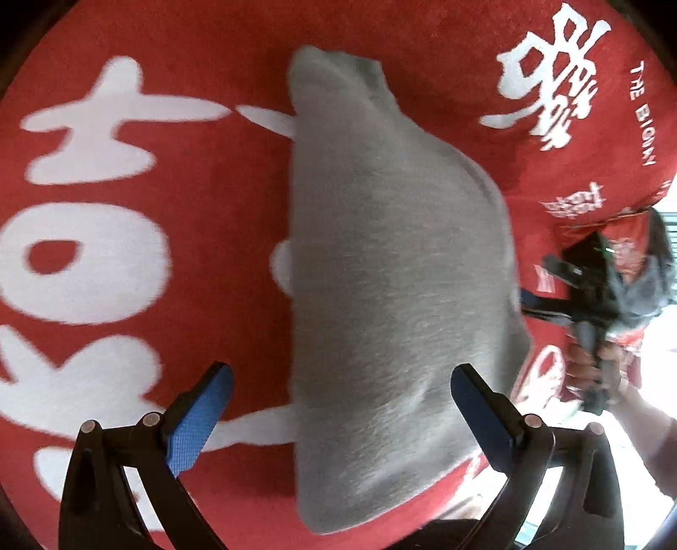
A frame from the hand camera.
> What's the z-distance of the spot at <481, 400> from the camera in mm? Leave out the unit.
77
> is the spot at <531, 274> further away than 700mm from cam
nope
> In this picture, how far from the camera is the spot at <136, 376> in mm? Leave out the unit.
92
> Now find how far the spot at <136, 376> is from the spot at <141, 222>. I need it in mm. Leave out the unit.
76
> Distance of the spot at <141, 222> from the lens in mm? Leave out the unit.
99
